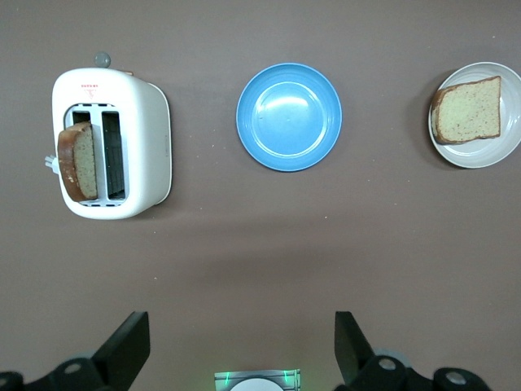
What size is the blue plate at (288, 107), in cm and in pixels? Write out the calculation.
Actual span ≈ 19.7 cm
Opposite edges: (288, 63), (288, 170)
Span in pixels = 170 - 63 = 107 px
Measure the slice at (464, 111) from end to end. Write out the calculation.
Actual span ≈ 13.2 cm
Opposite edges: (431, 117), (499, 106)
Span in pixels = √((499 - 431)² + (117 - 106)²) = 69 px
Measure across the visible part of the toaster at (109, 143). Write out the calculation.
Actual span ≈ 21.6 cm
Opposite edges: (109, 69), (109, 218)
Span in pixels = 218 - 69 = 149 px
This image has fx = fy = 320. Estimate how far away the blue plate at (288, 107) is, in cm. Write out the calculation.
Depth = focal length × actual span / span in pixels = 320 × 19.7 / 107 = 58.9 cm
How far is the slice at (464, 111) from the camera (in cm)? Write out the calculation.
Depth = focal length × actual span / span in pixels = 320 × 13.2 / 69 = 61.2 cm
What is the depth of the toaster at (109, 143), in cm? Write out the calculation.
Depth = focal length × actual span / span in pixels = 320 × 21.6 / 149 = 46.4 cm
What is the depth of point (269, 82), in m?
0.589
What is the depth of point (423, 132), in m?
0.629
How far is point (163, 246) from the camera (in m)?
0.656
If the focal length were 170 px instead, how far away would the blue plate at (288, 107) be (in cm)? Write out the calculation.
Depth = focal length × actual span / span in pixels = 170 × 19.7 / 107 = 31.3 cm
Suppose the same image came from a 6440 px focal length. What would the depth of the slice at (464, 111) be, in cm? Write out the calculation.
Depth = focal length × actual span / span in pixels = 6440 × 13.2 / 69 = 1232.0 cm
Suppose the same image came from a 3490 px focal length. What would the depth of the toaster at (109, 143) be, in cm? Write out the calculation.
Depth = focal length × actual span / span in pixels = 3490 × 21.6 / 149 = 505.9 cm
